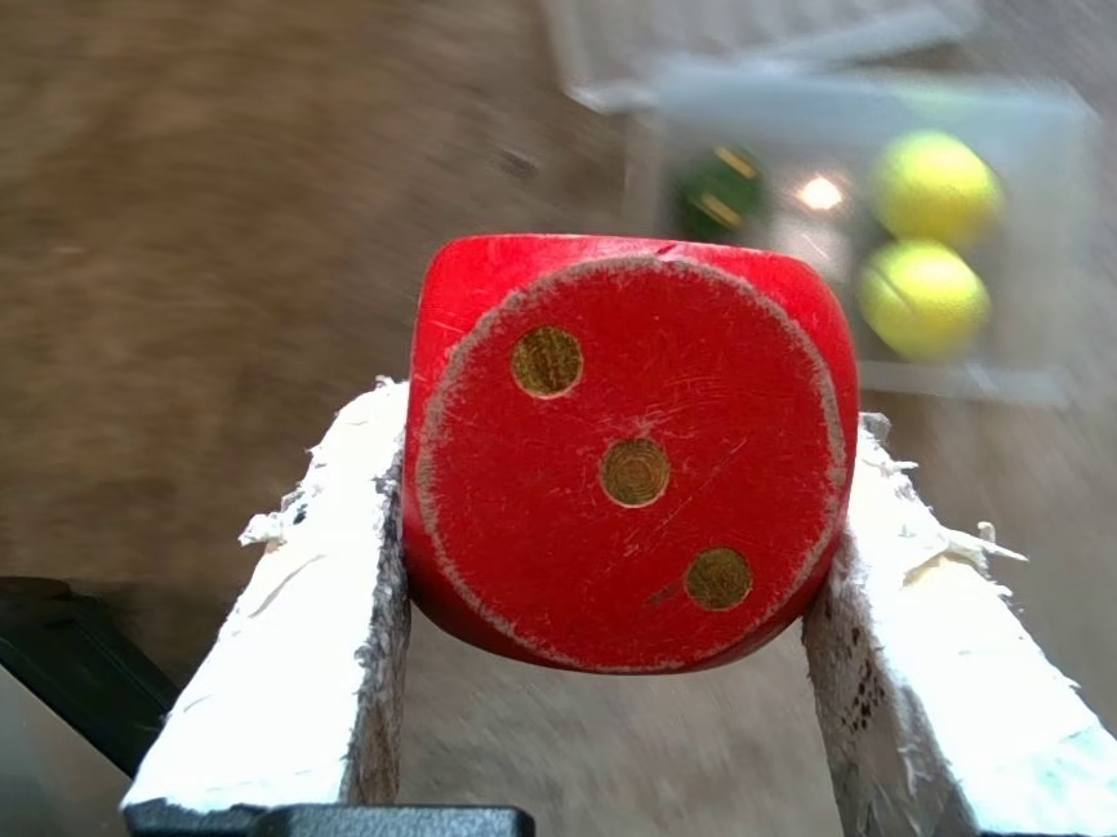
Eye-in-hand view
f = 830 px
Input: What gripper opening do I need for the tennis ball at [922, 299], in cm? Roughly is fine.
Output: 8 cm
